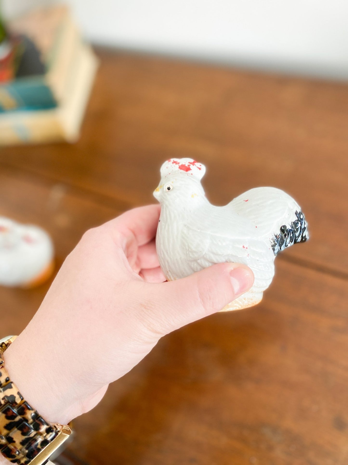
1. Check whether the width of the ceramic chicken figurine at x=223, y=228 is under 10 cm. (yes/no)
Yes.
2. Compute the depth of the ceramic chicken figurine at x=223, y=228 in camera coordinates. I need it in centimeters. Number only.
33.6
